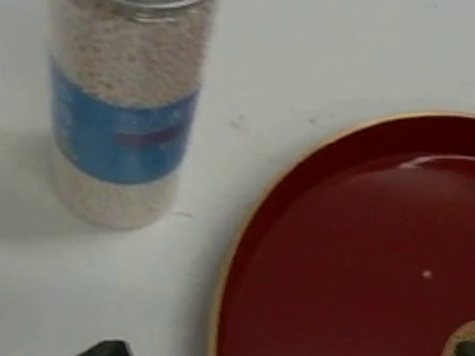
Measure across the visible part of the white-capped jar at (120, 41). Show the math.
Actual size ≈ 5.5 cm
Opposite edges: (51, 41), (207, 41)
Apparent size = 207 - 51 = 156 px
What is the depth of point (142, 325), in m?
0.32
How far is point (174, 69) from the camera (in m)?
0.26
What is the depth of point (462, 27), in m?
0.48
